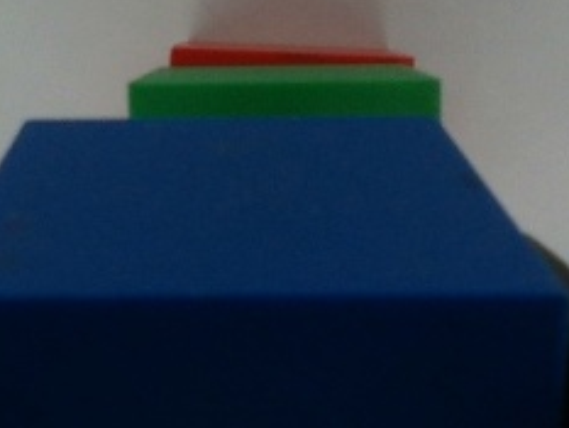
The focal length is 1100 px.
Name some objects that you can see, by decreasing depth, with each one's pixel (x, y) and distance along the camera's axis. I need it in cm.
1. red block: [189, 52]; 26.5 cm
2. green block: [174, 91]; 19.9 cm

